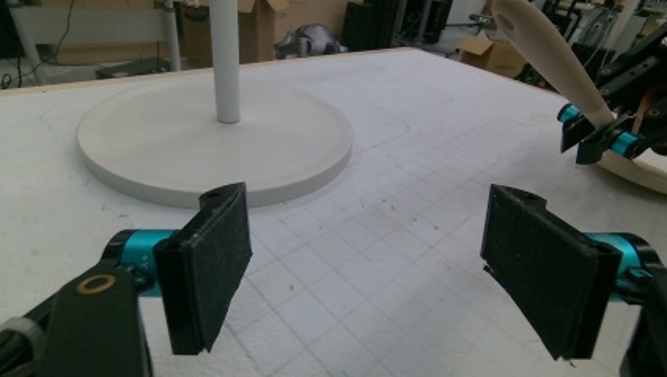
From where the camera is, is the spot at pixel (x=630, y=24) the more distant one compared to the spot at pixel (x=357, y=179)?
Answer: yes
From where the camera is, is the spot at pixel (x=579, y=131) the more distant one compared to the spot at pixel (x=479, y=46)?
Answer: no
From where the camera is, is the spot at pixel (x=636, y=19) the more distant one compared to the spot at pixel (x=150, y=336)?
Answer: yes
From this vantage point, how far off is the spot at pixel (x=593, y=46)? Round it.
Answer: 2.8m
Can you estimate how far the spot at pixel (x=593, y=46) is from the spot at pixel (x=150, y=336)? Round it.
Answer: 3.7m
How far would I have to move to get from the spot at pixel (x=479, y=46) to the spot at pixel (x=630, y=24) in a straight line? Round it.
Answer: 1.4m
